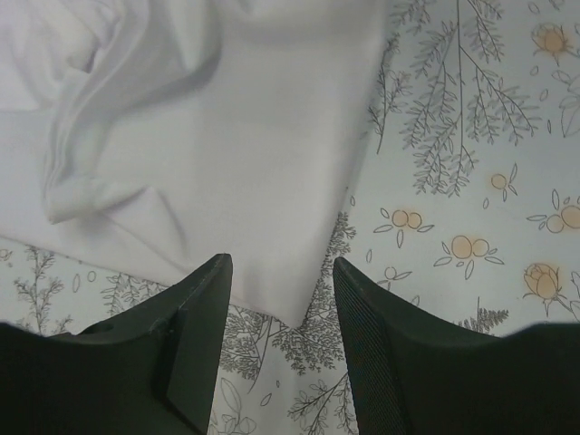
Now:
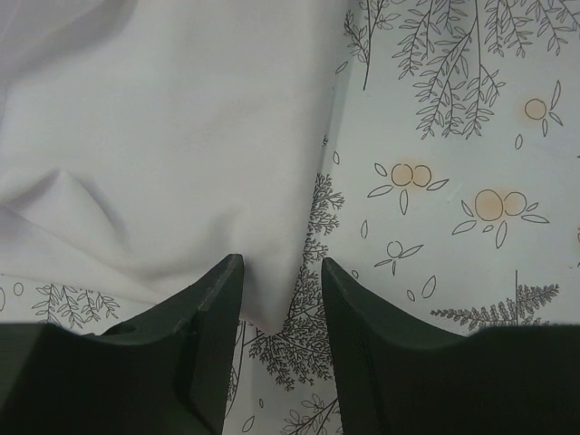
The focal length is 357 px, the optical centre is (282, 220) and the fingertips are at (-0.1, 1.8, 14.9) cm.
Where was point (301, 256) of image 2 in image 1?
[319, 271]
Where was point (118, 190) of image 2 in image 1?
[188, 207]
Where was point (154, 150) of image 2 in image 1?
[219, 181]
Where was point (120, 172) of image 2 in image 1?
[191, 194]
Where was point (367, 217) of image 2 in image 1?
[372, 247]
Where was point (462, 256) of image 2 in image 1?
[440, 283]
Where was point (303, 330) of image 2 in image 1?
[316, 328]
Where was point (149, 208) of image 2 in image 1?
[208, 223]
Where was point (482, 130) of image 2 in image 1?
[460, 192]
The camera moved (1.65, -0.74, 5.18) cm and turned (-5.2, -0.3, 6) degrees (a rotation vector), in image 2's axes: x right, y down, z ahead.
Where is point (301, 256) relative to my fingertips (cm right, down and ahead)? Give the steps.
Match in image 1: (319, 271)
Lens distortion: small
Corrected for the turn = (319, 271) rotated by (5.2, 0.3, -6) degrees = (324, 234)
Parallax in x = 324 - 301 = 23 px
Pixels from centre = 324 - 282 = 42 px
Depth = (focal length · move right - pixels from centre · move ahead) / parallax = (357 · 1.65 - 42 · 5.18) / 23 = (589.05 - 217.56) / 23 = 371.49 / 23 = 16.2 cm
Right of the camera = (x - centre x) · depth / focal length = (301 - 282) · 16.2 / 357 = 0.9 cm
Down from the camera = (y - centre y) · depth / focal length = (256 - 220) · 16.2 / 357 = 1.6 cm
From the fingertips = (right, down, depth) - fingertips = (0.9, 1.6, 16.2) - (-0.1, 1.8, 14.9) = (1.0, -0.2, 1.3) cm
Between the fingers? maybe
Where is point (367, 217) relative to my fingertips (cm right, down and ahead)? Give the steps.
Match in image 1: (372, 247)
Lens distortion: small
Corrected for the turn = (372, 247) rotated by (5.2, 0.3, -6) degrees = (374, 205)
Parallax in y = 205 - 217 = -12 px
Pixels from centre = 205 - 220 = -15 px
Depth = (focal length · move down - pixels from centre · move ahead) / parallax = (357 · (-0.74) - (-15) · 5.18) / (-12) = (-264.18 - (-77.7)) / (-12) = -186.48 / (-12) = 15.5 cm
Right of the camera = (x - centre x) · depth / focal length = (367 - 282) · 15.5 / 357 = 3.7 cm
Down from the camera = (y - centre y) · depth / focal length = (217 - 220) · 15.5 / 357 = -0.1 cm
From the fingertips = (right, down, depth) - fingertips = (3.7, -0.1, 15.5) - (-0.1, 1.8, 14.9) = (3.8, -1.9, 0.6) cm
Between the fingers? no
